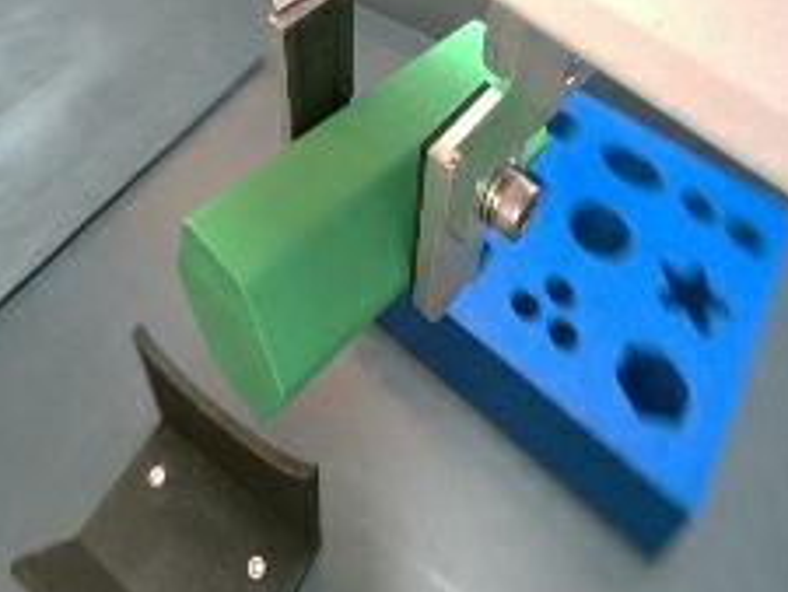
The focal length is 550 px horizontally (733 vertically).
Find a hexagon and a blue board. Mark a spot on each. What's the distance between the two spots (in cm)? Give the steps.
Hexagon: at (653, 383), depth ≈ 34.5 cm
Blue board: at (614, 341), depth ≈ 33.5 cm
Offset in the image plane ≈ 3.6 cm
Depth offset = 34.5 - 33.5 = 1.0 cm
Distance = sqrt(offset in the image plane^2 + depth offset^2) = sqrt(3.6^2 + 1.0^2) = 3.7 cm
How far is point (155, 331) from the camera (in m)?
0.391
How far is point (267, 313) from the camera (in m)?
0.109
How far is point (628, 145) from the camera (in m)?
0.428
